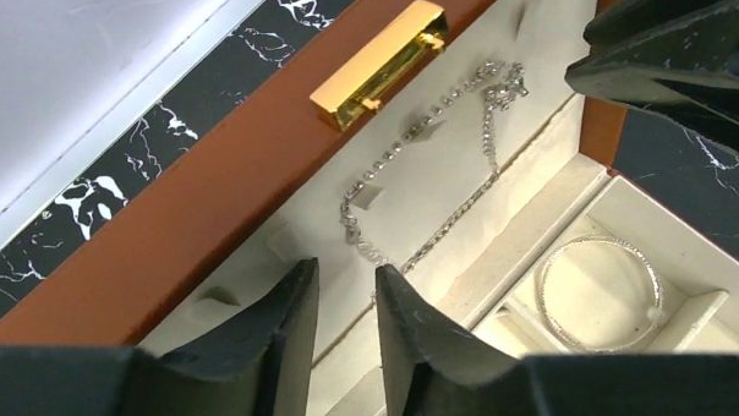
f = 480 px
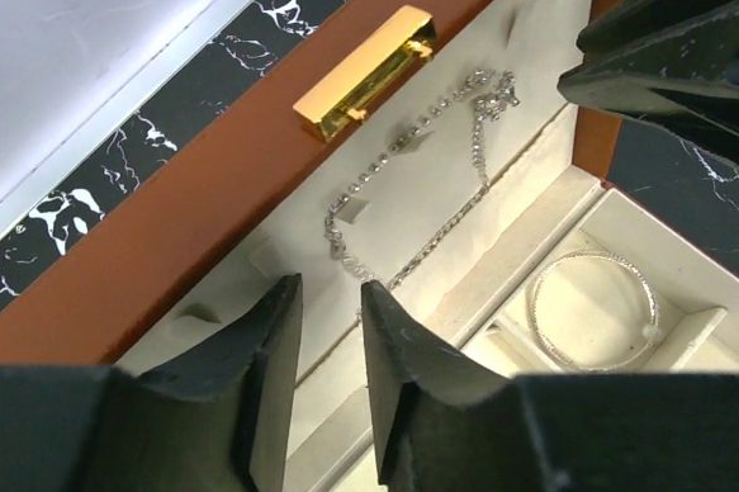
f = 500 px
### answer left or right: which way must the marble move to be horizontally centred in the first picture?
left

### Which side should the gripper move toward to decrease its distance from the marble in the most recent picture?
right

